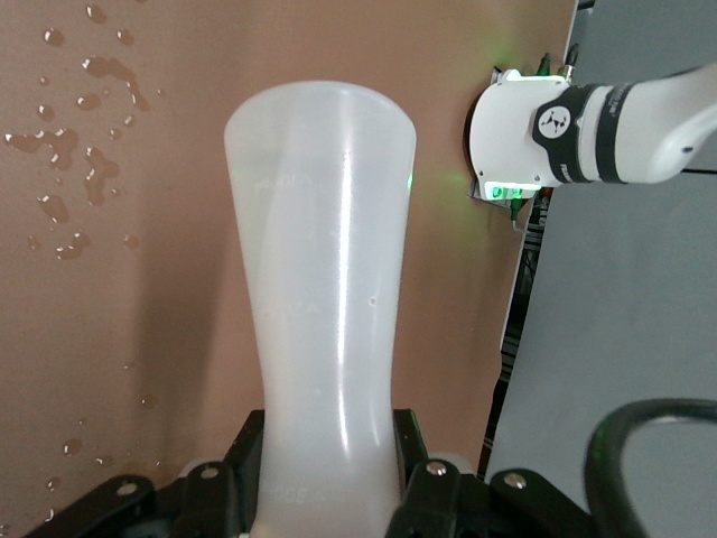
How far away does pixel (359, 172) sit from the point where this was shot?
5.0 in
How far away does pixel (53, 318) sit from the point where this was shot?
12.2 in
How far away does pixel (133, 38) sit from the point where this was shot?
12.1 in
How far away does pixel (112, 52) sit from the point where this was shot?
11.8 in
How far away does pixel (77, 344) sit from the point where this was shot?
12.7 in
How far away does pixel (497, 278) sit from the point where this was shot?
29.3 in
